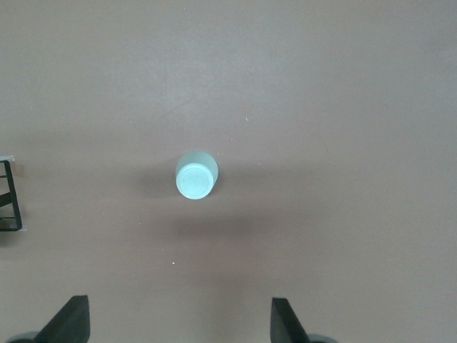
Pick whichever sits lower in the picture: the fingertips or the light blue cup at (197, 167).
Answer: The fingertips
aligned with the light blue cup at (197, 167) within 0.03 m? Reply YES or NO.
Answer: NO
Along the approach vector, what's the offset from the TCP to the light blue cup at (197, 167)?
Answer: About 304 mm
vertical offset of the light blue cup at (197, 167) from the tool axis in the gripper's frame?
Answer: 62 mm up
